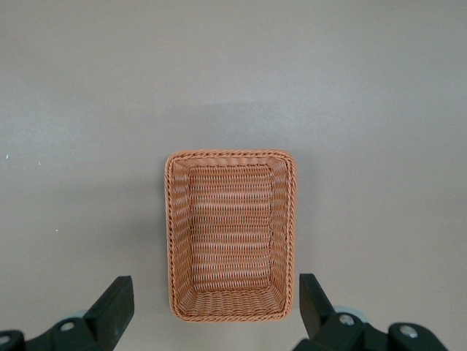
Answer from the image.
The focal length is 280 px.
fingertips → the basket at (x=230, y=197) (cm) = 42.7
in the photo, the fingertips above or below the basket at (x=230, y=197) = below
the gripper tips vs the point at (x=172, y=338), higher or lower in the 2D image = higher
